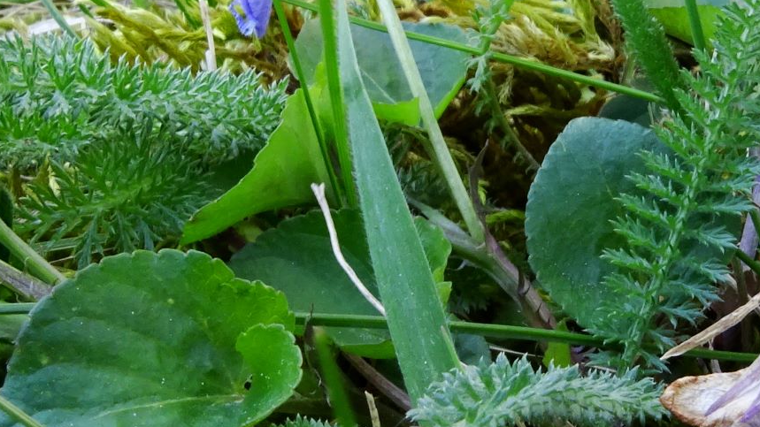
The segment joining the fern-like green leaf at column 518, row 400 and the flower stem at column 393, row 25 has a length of 0.030 m.
